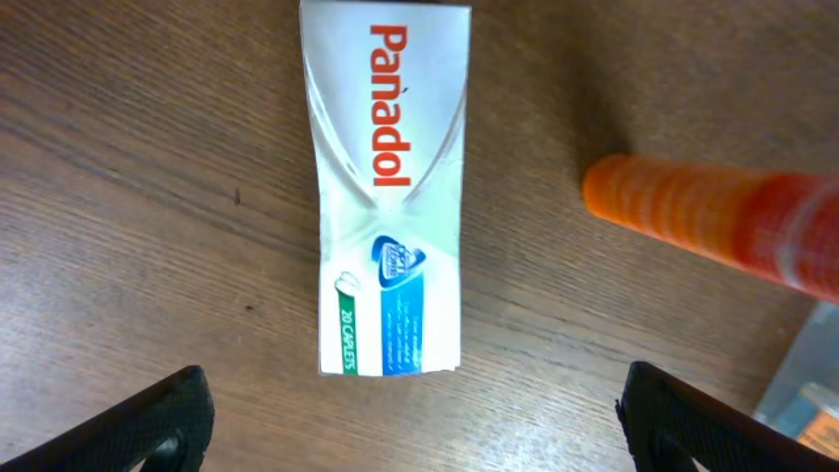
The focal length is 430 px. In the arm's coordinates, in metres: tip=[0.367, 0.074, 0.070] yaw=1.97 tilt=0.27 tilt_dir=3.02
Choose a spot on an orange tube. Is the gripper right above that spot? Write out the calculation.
Orange tube: at (753, 216)
Going straight down, the gripper lands at: (398, 305)
Error right in the picture ≈ 0.084 m
Error up in the picture ≈ 0.036 m
Picture right, in the arm's axes = (cos(yaw), sin(yaw)) = (cos(1.97), sin(1.97)) = (-0.389, 0.921)
Picture up, in the arm's axes = (-sin(yaw), cos(yaw)) = (-0.921, -0.389)
Move = error right × picture right + error up × picture up = 0.084 × (-0.389, 0.921) + 0.036 × (-0.921, -0.389) = (-0.066, 0.063) m
Goal = tip + move = (0.367, 0.074) + (-0.066, 0.063) = (0.301, 0.137) m
Distance to move = √((-0.066)² + 0.063²) = 0.091 m
Lined up (within 0.02 m)? 0.091 ≥ 0.02, so no
